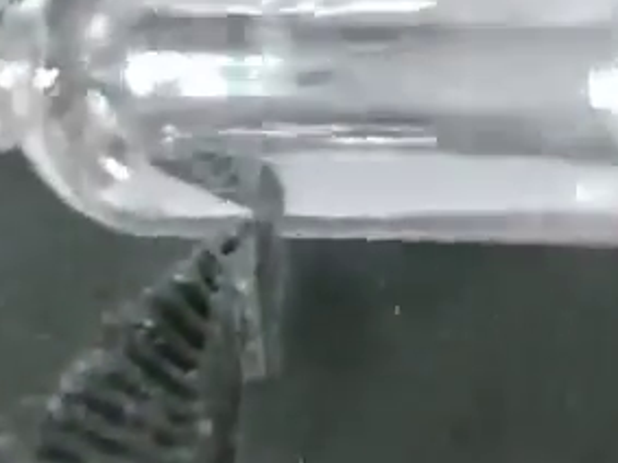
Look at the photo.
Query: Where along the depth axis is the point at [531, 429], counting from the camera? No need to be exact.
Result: about 19 cm
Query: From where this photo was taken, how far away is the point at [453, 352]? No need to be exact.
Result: about 18 cm
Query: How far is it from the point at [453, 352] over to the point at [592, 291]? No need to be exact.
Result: about 3 cm
